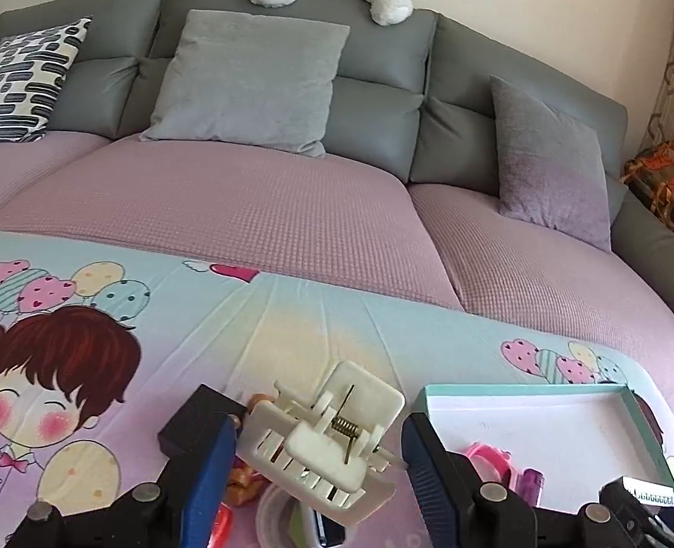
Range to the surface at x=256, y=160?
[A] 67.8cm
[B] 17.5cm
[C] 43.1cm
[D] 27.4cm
A
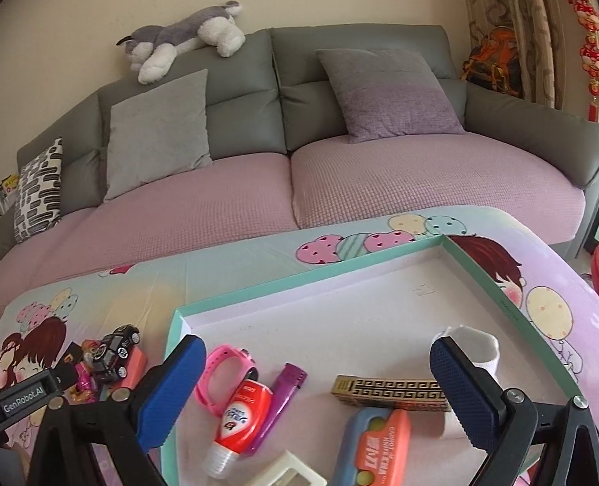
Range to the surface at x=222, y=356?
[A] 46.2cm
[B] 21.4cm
B
